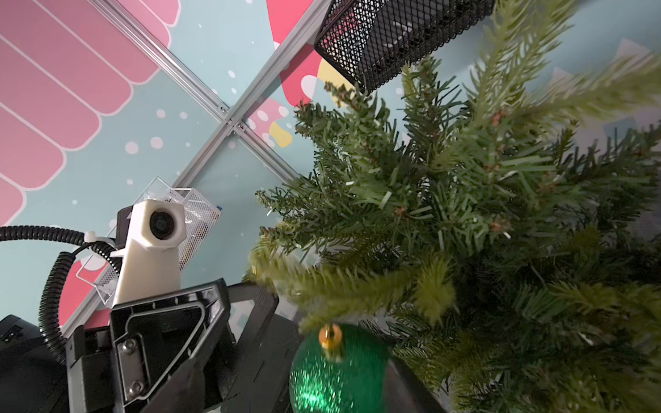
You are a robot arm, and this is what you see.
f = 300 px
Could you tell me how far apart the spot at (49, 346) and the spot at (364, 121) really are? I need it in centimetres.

Around 22.9 centimeters

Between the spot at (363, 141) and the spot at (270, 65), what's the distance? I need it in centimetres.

Around 49.2 centimeters

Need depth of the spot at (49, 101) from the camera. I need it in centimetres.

Around 57.5 centimeters

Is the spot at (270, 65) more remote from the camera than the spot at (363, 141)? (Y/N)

Y

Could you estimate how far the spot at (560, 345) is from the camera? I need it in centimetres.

Around 15.3 centimeters

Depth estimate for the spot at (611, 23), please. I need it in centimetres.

Around 37.2 centimeters

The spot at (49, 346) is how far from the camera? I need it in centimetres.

Around 16.7 centimeters

